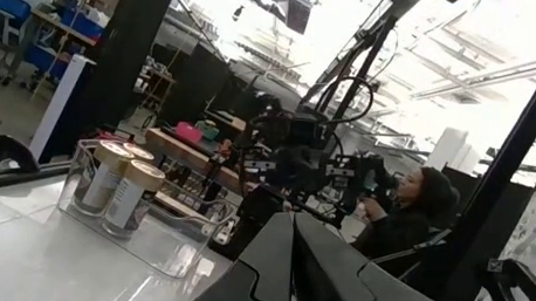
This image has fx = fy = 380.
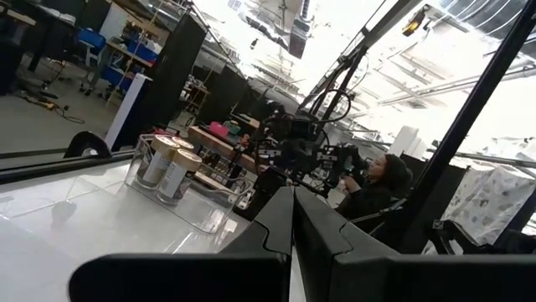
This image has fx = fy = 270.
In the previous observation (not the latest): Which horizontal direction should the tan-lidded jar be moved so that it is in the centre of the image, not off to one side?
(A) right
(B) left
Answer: (A) right
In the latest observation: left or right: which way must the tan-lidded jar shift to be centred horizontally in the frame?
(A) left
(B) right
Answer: (B) right
